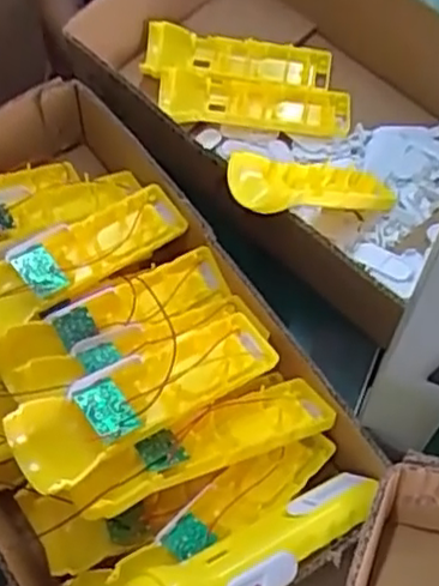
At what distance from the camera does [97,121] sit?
60.0 centimetres

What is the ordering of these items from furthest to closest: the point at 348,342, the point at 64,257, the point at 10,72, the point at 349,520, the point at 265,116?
the point at 10,72 → the point at 265,116 → the point at 348,342 → the point at 64,257 → the point at 349,520

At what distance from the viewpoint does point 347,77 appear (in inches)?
28.14

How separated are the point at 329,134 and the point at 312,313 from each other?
0.523ft

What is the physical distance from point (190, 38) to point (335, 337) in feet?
0.909

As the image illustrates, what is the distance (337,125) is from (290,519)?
0.374 m

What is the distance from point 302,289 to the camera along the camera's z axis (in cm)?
59.7

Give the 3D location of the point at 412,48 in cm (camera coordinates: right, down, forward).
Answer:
(15.7, -19.8, 64.5)

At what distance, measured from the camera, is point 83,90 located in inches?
23.02

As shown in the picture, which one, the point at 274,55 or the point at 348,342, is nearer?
the point at 348,342

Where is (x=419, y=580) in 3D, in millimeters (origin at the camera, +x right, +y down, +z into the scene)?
(106, 153, 392)

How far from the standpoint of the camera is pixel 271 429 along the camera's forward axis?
17.95 inches

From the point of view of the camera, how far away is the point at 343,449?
48.4 centimetres

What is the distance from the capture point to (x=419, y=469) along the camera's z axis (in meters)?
0.351

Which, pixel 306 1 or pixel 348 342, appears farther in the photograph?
pixel 306 1

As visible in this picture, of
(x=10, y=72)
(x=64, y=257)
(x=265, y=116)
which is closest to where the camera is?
(x=64, y=257)

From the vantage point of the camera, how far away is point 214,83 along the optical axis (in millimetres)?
652

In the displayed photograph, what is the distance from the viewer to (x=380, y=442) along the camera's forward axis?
1.506 ft

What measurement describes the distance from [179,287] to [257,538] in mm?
183

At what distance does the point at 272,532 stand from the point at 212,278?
7.41 inches

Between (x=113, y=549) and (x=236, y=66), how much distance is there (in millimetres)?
416

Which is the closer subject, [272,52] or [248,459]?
[248,459]

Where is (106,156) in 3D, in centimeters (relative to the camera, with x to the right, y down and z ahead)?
(-9.0, -10.7, 61.4)
